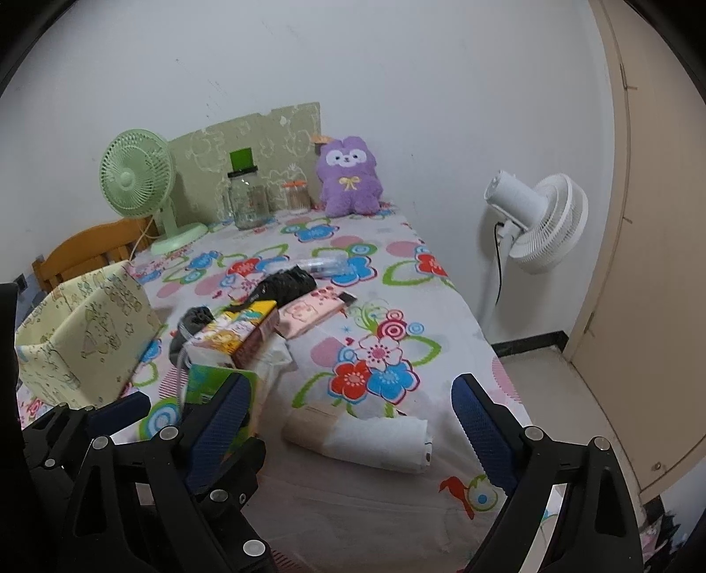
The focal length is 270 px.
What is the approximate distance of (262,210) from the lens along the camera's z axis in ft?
1.906

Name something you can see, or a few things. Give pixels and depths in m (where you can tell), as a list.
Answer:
- wooden chair (93,249)
- white floor fan (538,225): 0.527 m

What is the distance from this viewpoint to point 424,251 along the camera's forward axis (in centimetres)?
39.2

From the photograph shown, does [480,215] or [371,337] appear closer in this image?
[371,337]

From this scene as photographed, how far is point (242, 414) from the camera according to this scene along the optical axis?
0.325 ft

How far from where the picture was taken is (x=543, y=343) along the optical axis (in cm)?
107.9

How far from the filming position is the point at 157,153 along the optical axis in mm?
402

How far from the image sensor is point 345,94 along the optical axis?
1.774 feet

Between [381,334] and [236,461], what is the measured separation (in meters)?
0.177

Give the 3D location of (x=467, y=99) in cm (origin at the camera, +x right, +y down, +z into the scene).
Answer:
(32.0, -55.5, 54.0)

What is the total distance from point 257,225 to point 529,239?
2.159 feet

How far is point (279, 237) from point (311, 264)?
0.207 metres

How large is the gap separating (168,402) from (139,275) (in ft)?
1.393

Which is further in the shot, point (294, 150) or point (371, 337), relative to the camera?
point (294, 150)

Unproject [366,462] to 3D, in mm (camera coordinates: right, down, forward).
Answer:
(10, 97, 144)

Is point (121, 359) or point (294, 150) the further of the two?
point (294, 150)

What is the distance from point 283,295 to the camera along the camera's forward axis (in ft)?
0.928

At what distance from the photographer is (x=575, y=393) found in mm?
850
